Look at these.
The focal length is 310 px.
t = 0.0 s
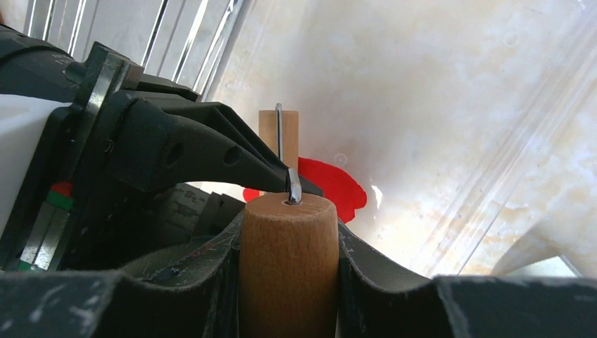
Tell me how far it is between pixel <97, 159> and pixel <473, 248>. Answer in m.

around 0.280 m

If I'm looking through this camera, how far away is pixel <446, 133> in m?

around 0.249 m

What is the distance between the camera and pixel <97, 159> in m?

around 0.081 m

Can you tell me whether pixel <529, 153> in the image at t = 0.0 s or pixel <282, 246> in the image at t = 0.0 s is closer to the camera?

pixel <282, 246> in the image at t = 0.0 s

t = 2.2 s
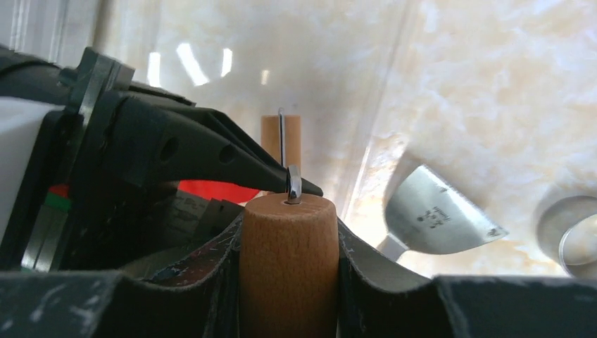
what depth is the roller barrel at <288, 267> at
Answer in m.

around 0.080 m

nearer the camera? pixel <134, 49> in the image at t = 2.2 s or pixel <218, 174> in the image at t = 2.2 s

pixel <218, 174> in the image at t = 2.2 s

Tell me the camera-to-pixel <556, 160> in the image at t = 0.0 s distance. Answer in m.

around 0.228 m

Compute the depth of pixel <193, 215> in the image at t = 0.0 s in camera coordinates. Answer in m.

around 0.150 m

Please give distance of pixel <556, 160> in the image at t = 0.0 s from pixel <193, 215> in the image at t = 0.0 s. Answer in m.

around 0.261 m

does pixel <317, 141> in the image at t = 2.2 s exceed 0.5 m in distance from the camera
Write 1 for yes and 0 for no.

0

